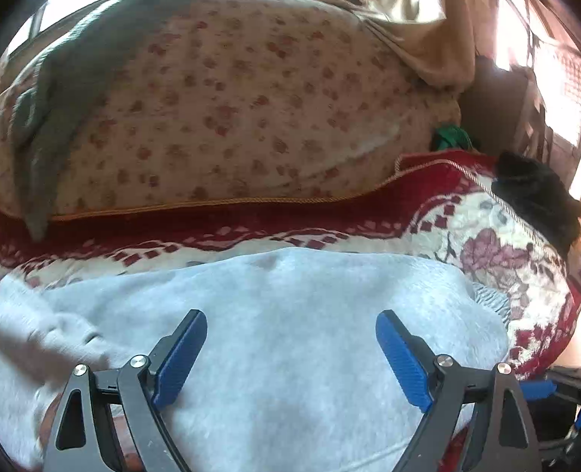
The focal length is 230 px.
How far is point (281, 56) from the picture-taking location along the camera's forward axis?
38.5 cm

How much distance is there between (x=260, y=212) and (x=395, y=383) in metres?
0.342

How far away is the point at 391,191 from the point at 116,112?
600 millimetres

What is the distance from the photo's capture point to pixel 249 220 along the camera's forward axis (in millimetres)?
394

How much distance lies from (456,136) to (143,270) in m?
0.809

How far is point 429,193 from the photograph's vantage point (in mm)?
413

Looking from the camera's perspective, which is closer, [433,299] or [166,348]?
[166,348]

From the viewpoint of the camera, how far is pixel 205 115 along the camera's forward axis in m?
0.373

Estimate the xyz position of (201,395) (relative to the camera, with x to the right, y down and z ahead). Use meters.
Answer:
(-0.062, 0.110, 0.124)

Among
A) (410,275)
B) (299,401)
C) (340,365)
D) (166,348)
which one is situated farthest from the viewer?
(410,275)

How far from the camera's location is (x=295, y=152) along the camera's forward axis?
43.3cm

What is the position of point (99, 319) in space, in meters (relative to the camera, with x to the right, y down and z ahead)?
(-0.177, 0.074, 0.149)

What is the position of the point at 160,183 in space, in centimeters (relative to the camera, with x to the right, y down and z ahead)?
(-23.3, -9.6, 36.4)

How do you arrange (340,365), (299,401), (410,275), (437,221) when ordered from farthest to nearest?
(437,221)
(410,275)
(340,365)
(299,401)

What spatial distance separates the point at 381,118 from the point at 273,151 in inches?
11.61

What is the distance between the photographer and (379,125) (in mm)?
484

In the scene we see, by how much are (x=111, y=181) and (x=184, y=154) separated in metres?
0.155

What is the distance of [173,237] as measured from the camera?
0.337 meters

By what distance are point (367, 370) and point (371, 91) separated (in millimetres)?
586

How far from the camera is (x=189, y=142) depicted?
37.1 centimetres

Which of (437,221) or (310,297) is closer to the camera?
(310,297)

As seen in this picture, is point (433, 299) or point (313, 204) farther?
point (313, 204)

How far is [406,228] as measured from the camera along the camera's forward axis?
1.362 feet
